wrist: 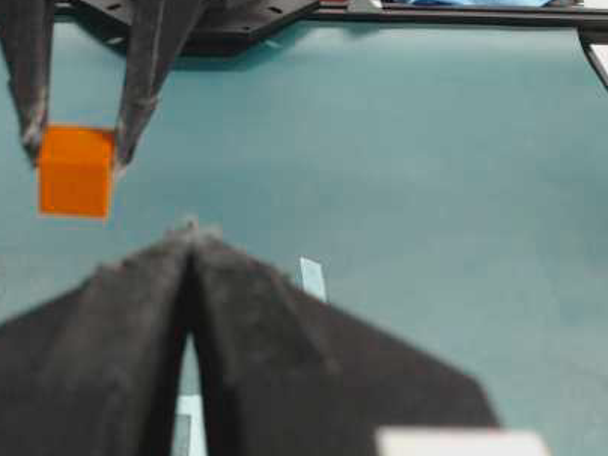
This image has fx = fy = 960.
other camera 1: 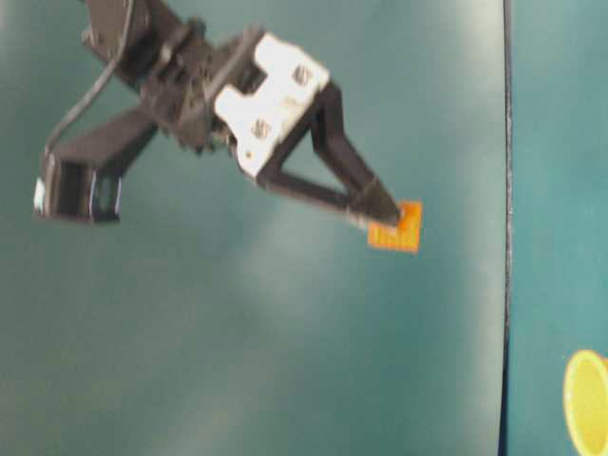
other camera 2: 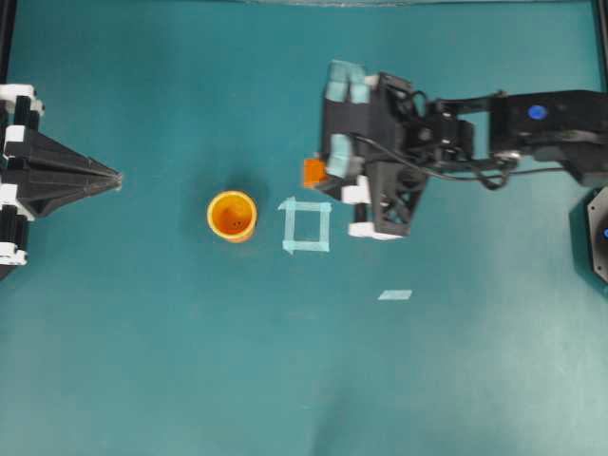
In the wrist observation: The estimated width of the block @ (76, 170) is 2.2 cm.
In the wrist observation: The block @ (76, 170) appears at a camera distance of 27.7 cm.
